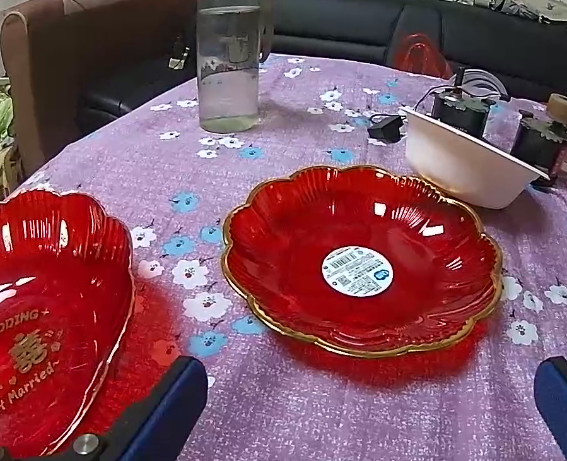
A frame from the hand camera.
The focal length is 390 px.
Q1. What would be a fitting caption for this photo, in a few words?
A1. Red dishes on a floral tablecloth

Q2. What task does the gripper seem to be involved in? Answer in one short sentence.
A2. It seems to be reaching toward the dishes, perhaps to pick up or move one.

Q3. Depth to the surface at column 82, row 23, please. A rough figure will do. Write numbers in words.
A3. One hundred four centimetres.

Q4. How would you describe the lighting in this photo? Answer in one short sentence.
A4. The scene is lit well enough to see clearly, with bright reflections on the shiny surfaces.

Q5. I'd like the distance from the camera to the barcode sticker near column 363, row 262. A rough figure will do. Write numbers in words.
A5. Twenty-four centimetres.

